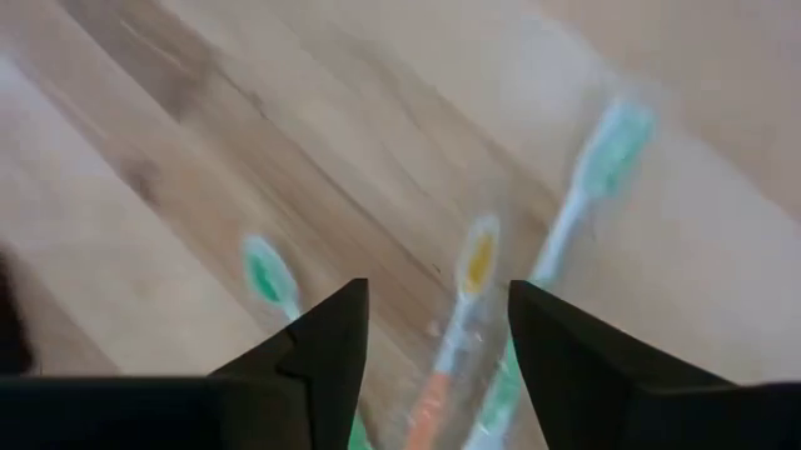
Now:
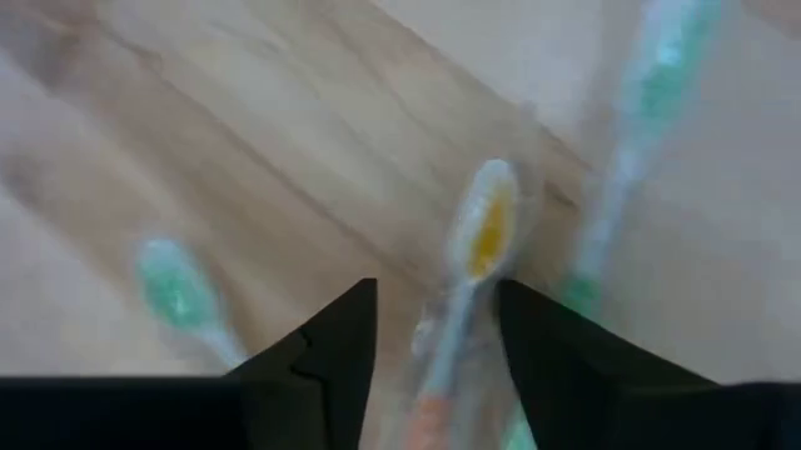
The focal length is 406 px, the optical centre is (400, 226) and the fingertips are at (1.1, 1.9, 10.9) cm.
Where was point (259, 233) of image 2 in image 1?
[329, 238]
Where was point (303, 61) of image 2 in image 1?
[370, 116]
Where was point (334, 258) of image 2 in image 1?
[380, 261]
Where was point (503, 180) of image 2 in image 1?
[489, 230]
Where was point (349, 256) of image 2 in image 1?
[391, 261]
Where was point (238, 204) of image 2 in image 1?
[315, 216]
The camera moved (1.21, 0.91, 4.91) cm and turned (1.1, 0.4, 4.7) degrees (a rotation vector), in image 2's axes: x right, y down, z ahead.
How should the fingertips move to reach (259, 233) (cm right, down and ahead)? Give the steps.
Match in image 1: (329, 238)
Lens distortion: small
With the camera's turn undone = (329, 238) rotated by (-1.1, -0.4, -4.7) degrees = (328, 252)
Disparity in x = 328 − 259 = 69 px
Pixels from centre = 328 − 400 = -72 px
Depth = (focal length × move right − pixels from centre × move ahead) ÷ disparity = (406 × 1.21 − (-72) × 4.91) ÷ 69 = (491.26 − (-353.52)) ÷ 69 = 844.78 ÷ 69 = 12.2 cm
Right of the camera = (x − centre x) × depth ÷ focal length = (259 − 400) × 12.2 ÷ 406 = -4.2 cm
Down from the camera = (y − centre y) × depth ÷ focal length = (233 − 226) × 12.2 ÷ 406 = 0.2 cm
Offset = (right, down, depth) − fingertips = (-4.2, 0.2, 12.2) − (1.1, 1.9, 10.9) = (-5.3, -1.7, 1.3) cm
Between the fingers? no
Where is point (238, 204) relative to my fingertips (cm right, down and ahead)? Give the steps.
Match in image 1: (315, 216)
Lens distortion: small
With the camera's turn undone = (315, 216) rotated by (-1.1, -0.4, -4.7) degrees = (312, 231)
Disparity in x = 312 − 238 = 74 px
Pixels from centre = 312 − 400 = -88 px
Depth = (focal length × move right − pixels from centre × move ahead) ÷ disparity = (406 × 1.21 − (-88) × 4.91) ÷ 74 = (491.26 − (-432.08)) ÷ 74 = 923.34 ÷ 74 = 12.5 cm
Right of the camera = (x − centre x) × depth ÷ focal length = (238 − 400) × 12.5 ÷ 406 = -5.0 cm
Down from the camera = (y − centre y) × depth ÷ focal length = (204 − 226) × 12.5 ÷ 406 = -0.7 cm
Offset = (right, down, depth) − fingertips = (-5.0, -0.7, 12.5) − (1.1, 1.9, 10.9) = (-6.1, -2.6, 1.6) cm
Between the fingers? no
